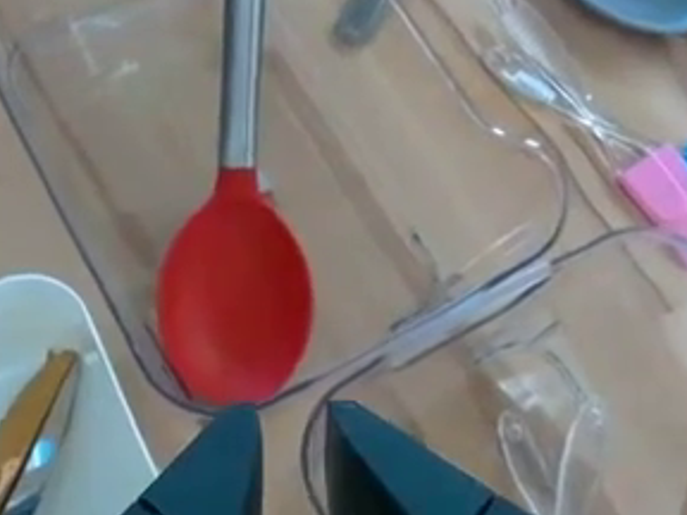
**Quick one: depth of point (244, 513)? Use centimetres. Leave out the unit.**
7.2

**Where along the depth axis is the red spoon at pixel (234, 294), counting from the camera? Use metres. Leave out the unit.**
0.351

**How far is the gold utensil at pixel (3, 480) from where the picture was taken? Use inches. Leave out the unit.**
11.7

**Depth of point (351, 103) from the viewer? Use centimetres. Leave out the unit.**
41.7

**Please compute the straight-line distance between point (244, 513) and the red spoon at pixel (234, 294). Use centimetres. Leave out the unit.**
28.1

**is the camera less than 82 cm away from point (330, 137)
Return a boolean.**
true

